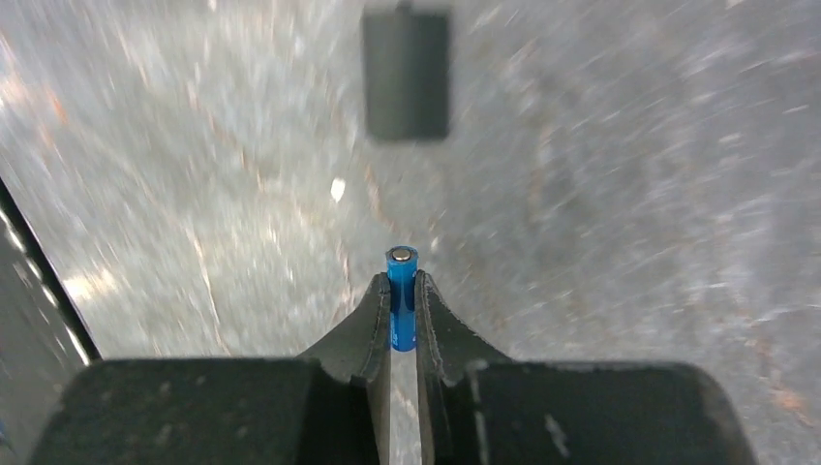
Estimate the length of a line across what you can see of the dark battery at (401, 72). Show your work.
Actual size ~ 3.8 cm
Endpoints: (364, 72), (448, 72)
Size in the image = 448 - 364 = 84 px
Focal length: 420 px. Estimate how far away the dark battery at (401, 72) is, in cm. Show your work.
Depth = focal length * actual size / size in the image = 420 * 3.8 / 84 = 19.0 cm
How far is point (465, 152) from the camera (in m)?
0.201
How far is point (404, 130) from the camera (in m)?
0.192
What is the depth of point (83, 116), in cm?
18.9
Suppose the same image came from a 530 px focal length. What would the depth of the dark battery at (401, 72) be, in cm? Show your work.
Depth = focal length * actual size / size in the image = 530 * 3.8 / 84 = 24.0 cm
